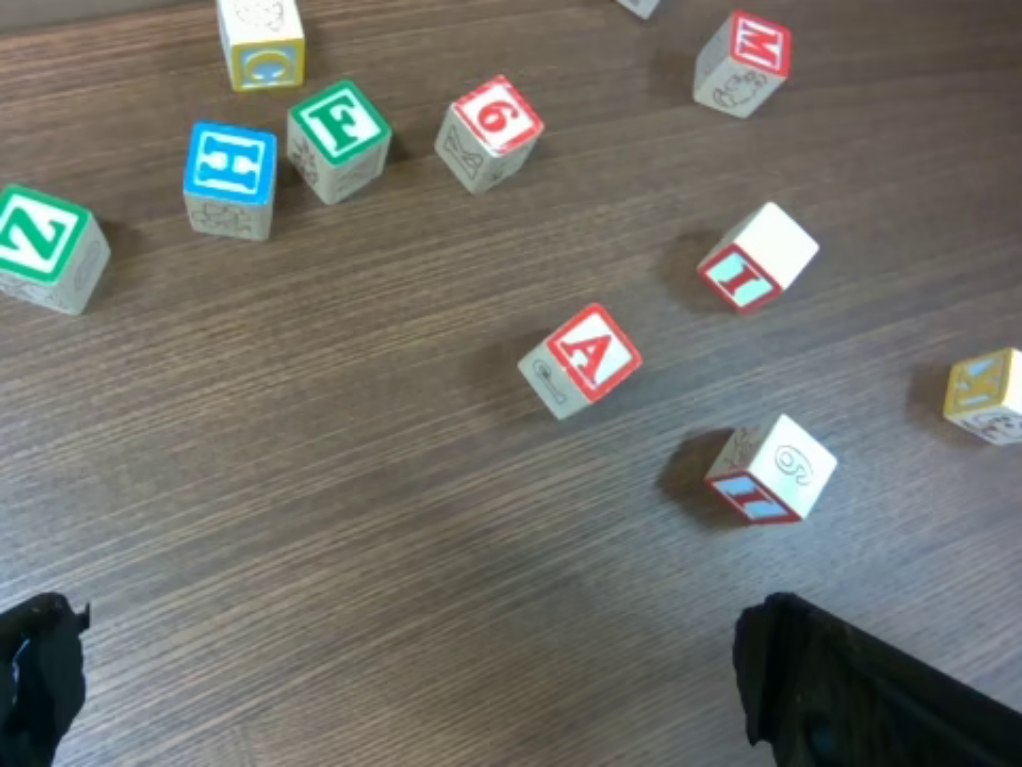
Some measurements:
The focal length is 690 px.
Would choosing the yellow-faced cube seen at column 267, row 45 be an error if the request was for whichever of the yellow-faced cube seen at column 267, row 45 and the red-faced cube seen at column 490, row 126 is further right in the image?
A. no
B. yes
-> B.
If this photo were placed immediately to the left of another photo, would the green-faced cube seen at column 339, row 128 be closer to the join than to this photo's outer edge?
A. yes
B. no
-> B.
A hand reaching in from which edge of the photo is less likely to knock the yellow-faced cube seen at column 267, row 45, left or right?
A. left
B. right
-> B.
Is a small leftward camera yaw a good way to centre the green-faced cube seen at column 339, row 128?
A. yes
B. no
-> A.
